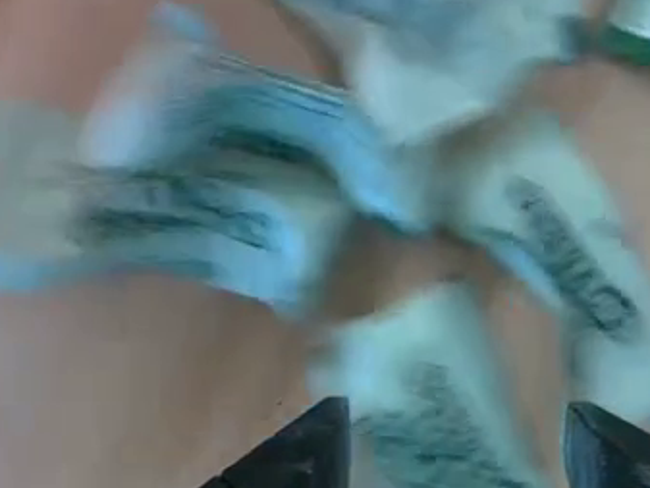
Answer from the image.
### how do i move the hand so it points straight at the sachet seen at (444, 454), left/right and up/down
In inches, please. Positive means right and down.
(-0.1, 0.2)

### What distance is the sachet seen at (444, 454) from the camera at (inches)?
4.5

